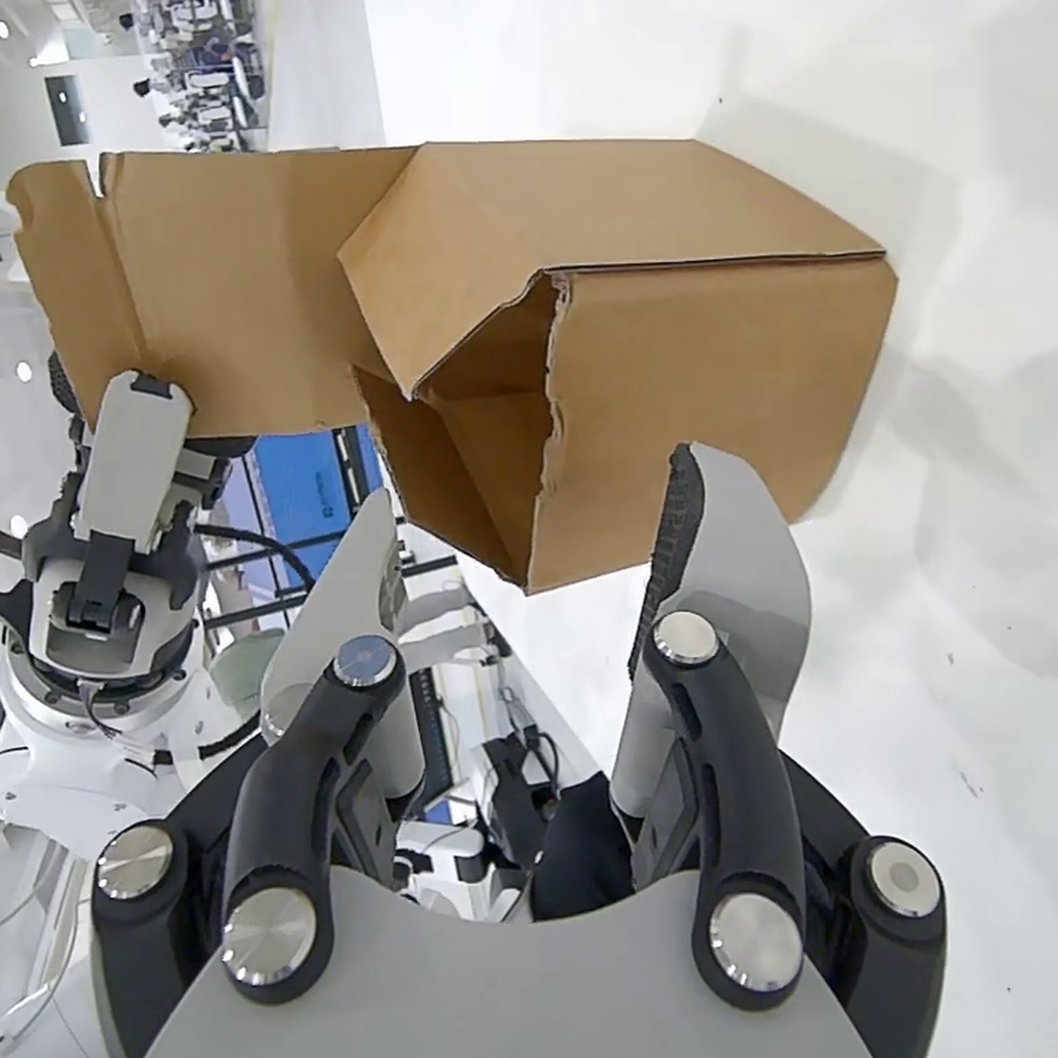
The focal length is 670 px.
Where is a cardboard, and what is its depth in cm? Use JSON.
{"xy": [609, 356], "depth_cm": 12.6}
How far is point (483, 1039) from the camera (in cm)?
5.4
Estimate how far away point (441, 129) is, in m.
0.40
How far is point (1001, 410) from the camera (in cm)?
12.7
